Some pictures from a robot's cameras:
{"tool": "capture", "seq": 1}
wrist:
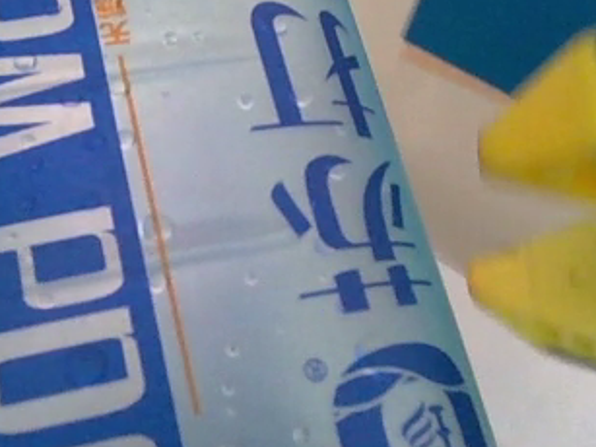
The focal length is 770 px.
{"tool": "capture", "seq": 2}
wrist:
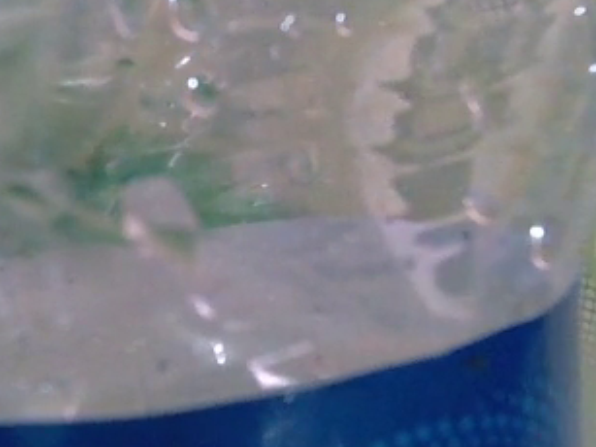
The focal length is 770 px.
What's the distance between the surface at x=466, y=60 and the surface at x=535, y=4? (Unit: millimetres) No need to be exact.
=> Approx. 20 mm.
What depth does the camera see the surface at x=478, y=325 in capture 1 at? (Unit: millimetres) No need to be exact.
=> Approx. 604 mm.
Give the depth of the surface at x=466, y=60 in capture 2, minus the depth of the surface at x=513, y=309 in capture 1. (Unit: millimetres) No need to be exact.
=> -70 mm.
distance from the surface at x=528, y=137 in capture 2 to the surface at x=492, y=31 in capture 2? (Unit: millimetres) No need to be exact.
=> Approx. 27 mm.
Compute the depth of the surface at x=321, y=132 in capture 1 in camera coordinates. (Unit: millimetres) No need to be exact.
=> Approx. 68 mm.
